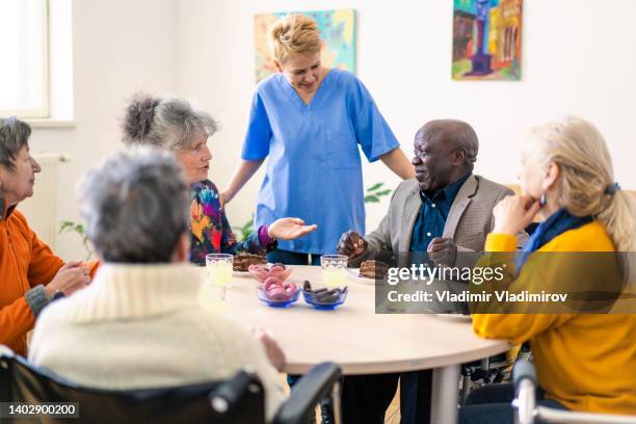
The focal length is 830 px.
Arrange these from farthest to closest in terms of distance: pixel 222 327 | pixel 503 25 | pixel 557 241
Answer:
pixel 503 25 > pixel 557 241 > pixel 222 327

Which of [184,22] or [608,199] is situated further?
[184,22]

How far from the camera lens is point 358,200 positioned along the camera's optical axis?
3.45 m

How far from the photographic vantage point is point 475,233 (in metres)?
2.62

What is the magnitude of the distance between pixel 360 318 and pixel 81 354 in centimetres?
92

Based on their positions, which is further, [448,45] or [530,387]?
[448,45]

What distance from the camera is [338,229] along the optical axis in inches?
133

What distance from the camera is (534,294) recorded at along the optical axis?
6.29 feet

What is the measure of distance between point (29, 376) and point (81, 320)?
16 centimetres

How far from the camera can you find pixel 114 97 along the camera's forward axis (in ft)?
17.1

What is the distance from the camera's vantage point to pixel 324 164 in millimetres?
3369

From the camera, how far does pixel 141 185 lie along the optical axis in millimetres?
1291

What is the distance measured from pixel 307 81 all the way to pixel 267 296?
50.0 inches

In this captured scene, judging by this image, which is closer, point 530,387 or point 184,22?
point 530,387

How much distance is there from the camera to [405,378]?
2725 millimetres

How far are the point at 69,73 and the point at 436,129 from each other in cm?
292

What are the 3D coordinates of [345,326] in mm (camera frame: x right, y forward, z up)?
(67, 2037, -280)

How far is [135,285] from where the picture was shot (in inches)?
51.6

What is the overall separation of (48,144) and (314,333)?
327cm

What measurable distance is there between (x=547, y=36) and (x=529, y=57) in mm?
142

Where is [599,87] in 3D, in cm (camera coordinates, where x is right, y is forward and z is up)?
(147, 436, 65)

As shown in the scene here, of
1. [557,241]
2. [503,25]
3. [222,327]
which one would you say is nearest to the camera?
[222,327]

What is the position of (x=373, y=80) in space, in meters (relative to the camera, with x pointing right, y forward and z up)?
(0.34, 5.05, 0.79)
